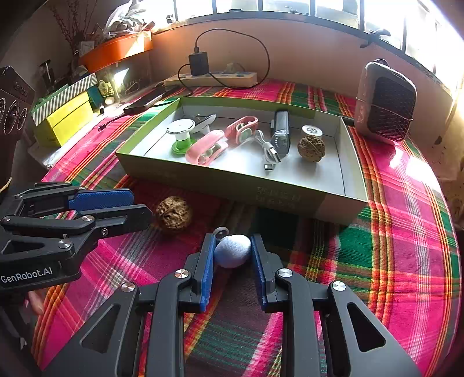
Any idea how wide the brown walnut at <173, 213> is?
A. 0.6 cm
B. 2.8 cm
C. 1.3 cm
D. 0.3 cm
B. 2.8 cm
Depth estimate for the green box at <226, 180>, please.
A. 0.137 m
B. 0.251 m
A. 0.137 m
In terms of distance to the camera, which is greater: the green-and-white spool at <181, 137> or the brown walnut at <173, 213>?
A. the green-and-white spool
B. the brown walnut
A. the green-and-white spool
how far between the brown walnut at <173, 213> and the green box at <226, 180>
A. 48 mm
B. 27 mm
A. 48 mm
